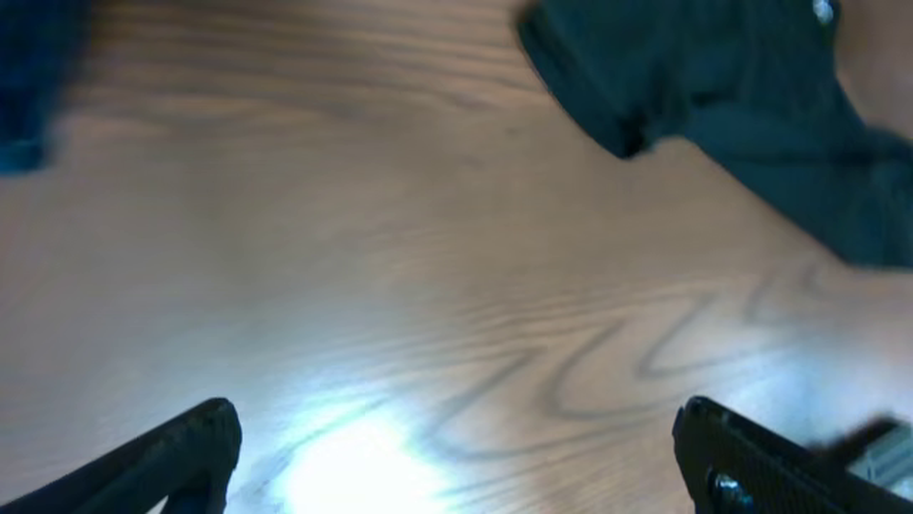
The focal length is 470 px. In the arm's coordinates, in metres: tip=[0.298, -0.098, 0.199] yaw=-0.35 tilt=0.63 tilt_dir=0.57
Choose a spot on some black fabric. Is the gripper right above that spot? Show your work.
Black fabric: at (705, 70)
Going straight down, the gripper lands at: (319, 321)
Gap right in the picture ~ 0.331 m
Gap up in the picture ~ 0.217 m
Picture right, in the arm's axes = (cos(yaw), sin(yaw)) = (cos(-0.35), sin(-0.35)) = (0.939, -0.343)
Picture up, in the arm's axes = (-sin(yaw), cos(yaw)) = (0.343, 0.939)
Move = gap right * picture right + gap up * picture up = 0.331 * (0.939, -0.343) + 0.217 * (0.343, 0.939) = (0.385, 0.090) m
New position = tip + move = (0.298, -0.098) + (0.385, 0.090) = (0.683, -0.008) m
Distance to move = sqrt(0.385**2 + 0.090**2) = 0.395 m
Lined up (within 0.02 m)? 0.395 >= 0.02, so no
